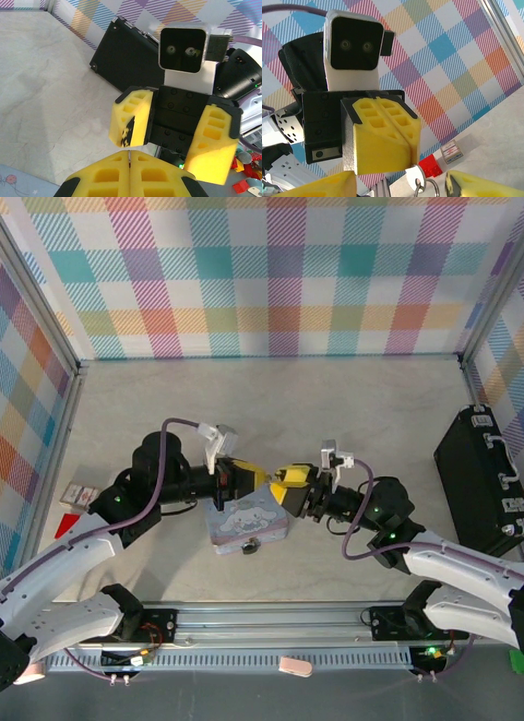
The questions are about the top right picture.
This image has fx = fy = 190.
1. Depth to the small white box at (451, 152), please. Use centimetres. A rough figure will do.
Somewhere near 58 centimetres.
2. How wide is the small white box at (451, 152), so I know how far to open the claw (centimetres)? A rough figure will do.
6 centimetres
